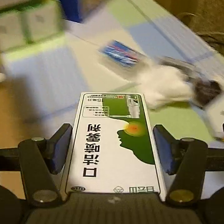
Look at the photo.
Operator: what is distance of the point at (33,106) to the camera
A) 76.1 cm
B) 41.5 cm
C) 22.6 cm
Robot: B
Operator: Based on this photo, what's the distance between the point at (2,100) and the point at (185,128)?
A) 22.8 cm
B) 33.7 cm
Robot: B
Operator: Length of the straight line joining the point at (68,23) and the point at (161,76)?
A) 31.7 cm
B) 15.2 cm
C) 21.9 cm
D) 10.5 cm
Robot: A
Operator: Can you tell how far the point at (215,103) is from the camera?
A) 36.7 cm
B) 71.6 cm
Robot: A
